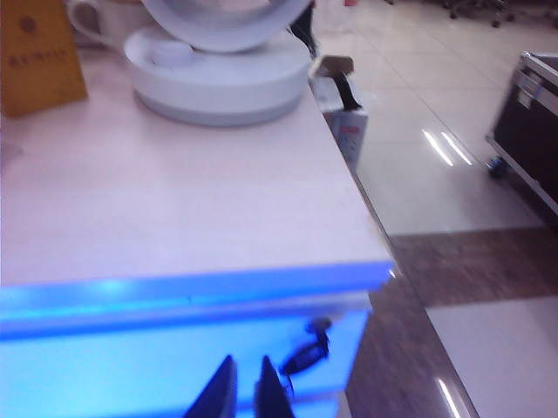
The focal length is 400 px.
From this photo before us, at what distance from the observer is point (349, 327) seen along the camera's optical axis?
339 mm

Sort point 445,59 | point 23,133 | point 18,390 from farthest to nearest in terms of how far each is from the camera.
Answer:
point 445,59 → point 23,133 → point 18,390

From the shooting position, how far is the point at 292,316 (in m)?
0.32

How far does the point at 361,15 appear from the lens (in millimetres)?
3627

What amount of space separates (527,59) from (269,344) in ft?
5.27

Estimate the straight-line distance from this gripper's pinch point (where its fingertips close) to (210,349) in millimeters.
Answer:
250

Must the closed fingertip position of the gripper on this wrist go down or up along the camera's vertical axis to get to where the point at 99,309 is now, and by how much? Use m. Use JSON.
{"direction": "down", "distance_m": 0.033}

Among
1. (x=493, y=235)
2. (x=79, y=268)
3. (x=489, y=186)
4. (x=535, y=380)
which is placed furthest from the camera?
(x=489, y=186)

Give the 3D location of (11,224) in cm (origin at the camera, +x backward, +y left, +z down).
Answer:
(-28.4, 19.5, 1.2)

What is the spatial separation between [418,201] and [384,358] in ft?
2.41

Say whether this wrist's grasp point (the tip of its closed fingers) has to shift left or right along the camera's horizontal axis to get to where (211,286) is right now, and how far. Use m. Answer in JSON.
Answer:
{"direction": "left", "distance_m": 0.041}

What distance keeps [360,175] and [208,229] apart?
146.5 cm

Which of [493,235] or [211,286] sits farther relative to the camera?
[493,235]

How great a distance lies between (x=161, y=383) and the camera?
0.35 metres

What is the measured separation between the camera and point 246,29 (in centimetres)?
41.5

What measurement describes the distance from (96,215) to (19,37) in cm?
19.9

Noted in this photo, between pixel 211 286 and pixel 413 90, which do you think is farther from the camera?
pixel 413 90

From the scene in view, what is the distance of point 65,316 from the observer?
0.27m

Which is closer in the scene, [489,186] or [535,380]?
[535,380]

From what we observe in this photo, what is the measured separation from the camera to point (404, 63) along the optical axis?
2777mm

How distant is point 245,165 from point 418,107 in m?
2.11

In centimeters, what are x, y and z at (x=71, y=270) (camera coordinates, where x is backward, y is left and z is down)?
(-25.8, 13.8, 4.1)

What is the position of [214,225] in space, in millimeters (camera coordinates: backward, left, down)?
(-299, 52, 14)

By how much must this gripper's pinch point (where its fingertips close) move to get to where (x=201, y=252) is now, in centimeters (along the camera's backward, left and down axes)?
(-18.2, 4.9, -0.5)

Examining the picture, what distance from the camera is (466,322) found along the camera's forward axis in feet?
3.79

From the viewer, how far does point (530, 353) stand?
3.573ft

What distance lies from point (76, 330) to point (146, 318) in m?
0.05
